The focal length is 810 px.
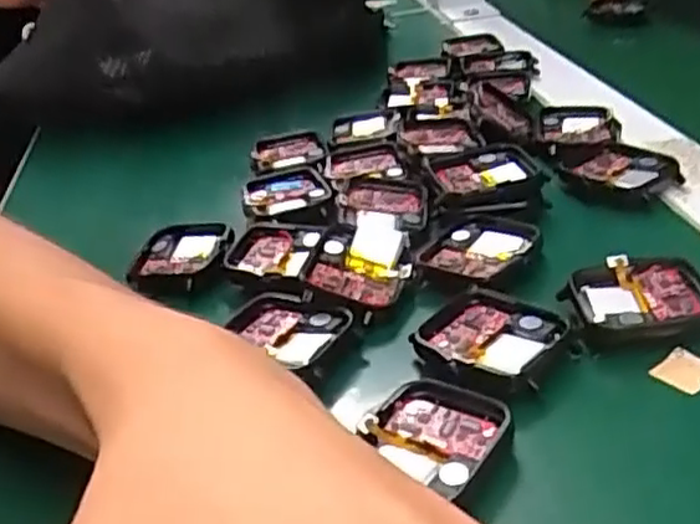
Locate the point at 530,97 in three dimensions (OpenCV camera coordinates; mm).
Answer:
(97, -88, 434)

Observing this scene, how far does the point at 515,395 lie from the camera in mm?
236

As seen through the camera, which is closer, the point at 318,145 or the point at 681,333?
the point at 681,333

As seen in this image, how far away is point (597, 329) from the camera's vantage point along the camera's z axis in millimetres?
251

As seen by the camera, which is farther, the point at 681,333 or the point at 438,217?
the point at 438,217

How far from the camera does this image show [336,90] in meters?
0.502

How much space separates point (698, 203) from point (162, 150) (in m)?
0.321

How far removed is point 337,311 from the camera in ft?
0.897

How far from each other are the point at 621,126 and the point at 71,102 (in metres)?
0.327

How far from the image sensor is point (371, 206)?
1.124 feet

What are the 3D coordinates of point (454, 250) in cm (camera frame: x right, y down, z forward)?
(4.0, -0.4, 30.4)

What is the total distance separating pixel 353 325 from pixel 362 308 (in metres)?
0.011

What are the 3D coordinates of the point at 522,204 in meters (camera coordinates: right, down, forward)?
(0.069, -0.023, 0.320)

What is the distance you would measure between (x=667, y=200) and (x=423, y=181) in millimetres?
99

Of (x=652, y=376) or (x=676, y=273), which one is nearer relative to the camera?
(x=652, y=376)

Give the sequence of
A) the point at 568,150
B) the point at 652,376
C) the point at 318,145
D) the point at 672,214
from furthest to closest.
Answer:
the point at 318,145
the point at 568,150
the point at 672,214
the point at 652,376

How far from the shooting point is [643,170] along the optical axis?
0.338m

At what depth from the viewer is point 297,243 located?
1.059ft

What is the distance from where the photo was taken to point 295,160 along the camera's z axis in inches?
15.73

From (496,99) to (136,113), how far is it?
8.52 inches

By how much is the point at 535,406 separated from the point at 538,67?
0.286 metres

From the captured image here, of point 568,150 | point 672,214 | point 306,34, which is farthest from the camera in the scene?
point 306,34

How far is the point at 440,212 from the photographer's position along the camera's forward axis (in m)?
0.327
